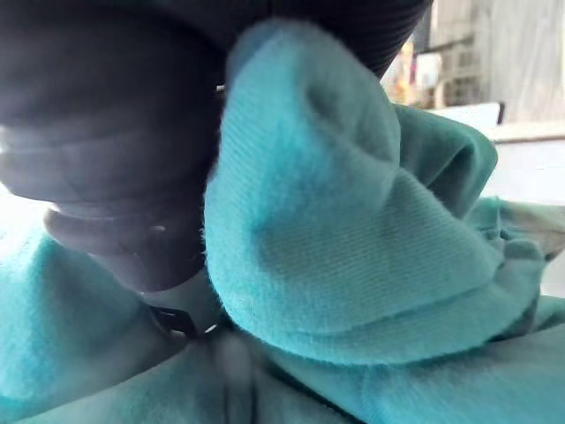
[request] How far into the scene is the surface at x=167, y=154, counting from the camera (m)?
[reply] The camera is 0.045 m from the surface at x=167, y=154.
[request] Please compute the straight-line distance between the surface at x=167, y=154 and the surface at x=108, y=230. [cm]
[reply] approx 2.6 cm
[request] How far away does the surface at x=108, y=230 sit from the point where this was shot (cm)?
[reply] About 5.9 cm.
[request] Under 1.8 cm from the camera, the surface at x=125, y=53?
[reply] no
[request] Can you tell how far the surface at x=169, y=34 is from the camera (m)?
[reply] Approximately 0.038 m.
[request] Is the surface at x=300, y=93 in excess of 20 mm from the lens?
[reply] yes
